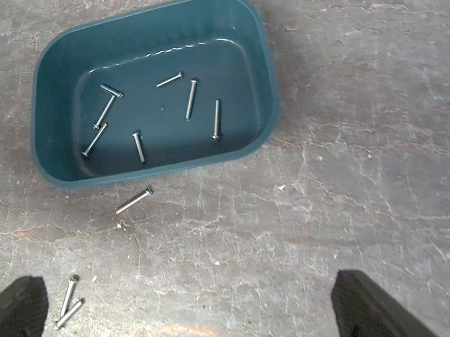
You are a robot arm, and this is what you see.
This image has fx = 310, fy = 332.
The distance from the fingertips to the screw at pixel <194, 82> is 0.28 metres.
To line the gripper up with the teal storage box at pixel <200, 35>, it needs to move 0.01 metres to the right.
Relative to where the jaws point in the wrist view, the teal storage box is 0.01 metres up.
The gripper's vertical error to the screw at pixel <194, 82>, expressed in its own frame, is 0.03 metres down.
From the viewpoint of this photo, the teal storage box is 0.36 metres away.
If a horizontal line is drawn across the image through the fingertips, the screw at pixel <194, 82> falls above it.
